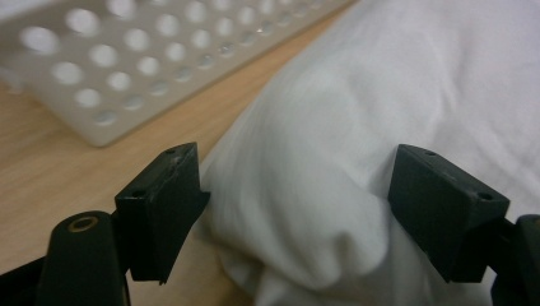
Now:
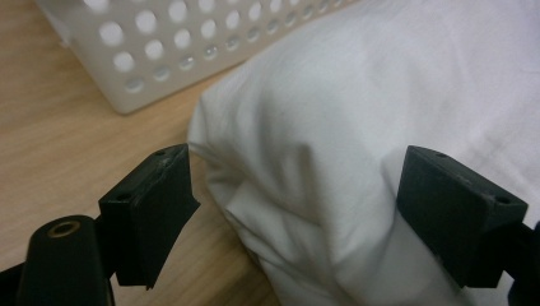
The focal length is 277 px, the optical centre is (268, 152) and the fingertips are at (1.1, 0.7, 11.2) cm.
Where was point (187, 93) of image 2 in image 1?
[165, 118]
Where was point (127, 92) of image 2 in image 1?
[99, 125]
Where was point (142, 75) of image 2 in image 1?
[111, 108]
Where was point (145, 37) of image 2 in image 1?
[107, 70]
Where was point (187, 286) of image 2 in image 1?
out of view
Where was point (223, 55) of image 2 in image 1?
[197, 74]
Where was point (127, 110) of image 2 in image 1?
[103, 142]
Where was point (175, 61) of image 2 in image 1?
[145, 89]
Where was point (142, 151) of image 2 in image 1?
[120, 183]
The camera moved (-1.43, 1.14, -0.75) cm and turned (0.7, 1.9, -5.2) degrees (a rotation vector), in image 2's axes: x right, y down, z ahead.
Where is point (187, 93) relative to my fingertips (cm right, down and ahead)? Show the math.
Same point in image 1: (165, 118)
Lens distortion: small
Corrected for the turn = (165, 118) rotated by (-0.7, -1.9, 5.2) degrees = (158, 111)
Shift in x = 158 - 187 = -29 px
Pixels from centre = 158 - 268 = -110 px
Depth = (focal length * move right - pixels from centre * move ahead) / shift = (277 * (-1.43) - (-110) * (-0.75)) / (-29) = (-396.11 - 82.5) / (-29) = -478.61 / (-29) = 16.5 cm
Right of the camera = (x - centre x) * depth / focal length = (187 - 268) * 16.5 / 277 = -4.8 cm
Down from the camera = (y - centre y) * depth / focal length = (93 - 152) * 16.5 / 277 = -3.5 cm
From the fingertips = (right, down, depth) - fingertips = (-4.8, -3.5, 16.5) - (1.1, 0.7, 11.2) = (-5.9, -4.2, 5.3) cm
If I closed now, would that point be between the fingertips? no
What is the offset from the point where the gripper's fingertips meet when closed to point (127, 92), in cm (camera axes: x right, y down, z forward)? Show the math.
Same point in image 1: (99, 125)
Lens distortion: small
Corrected for the turn = (99, 125) rotated by (-0.7, -1.9, 5.2) degrees = (89, 112)
Shift in x = 89 - 127 = -38 px
Pixels from centre = 89 - 268 = -179 px
Depth = (focal length * move right - pixels from centre * move ahead) / shift = (277 * (-1.43) - (-179) * (-0.75)) / (-38) = (-396.11 - 134.25) / (-38) = -530.36 / (-38) = 14.0 cm
Right of the camera = (x - centre x) * depth / focal length = (127 - 268) * 14.0 / 277 = -7.1 cm
Down from the camera = (y - centre y) * depth / focal length = (92 - 152) * 14.0 / 277 = -3.0 cm
From the fingertips = (right, down, depth) - fingertips = (-7.1, -3.0, 14.0) - (1.1, 0.7, 11.2) = (-8.2, -3.7, 2.8) cm
If I closed now, would that point be between the fingertips? no
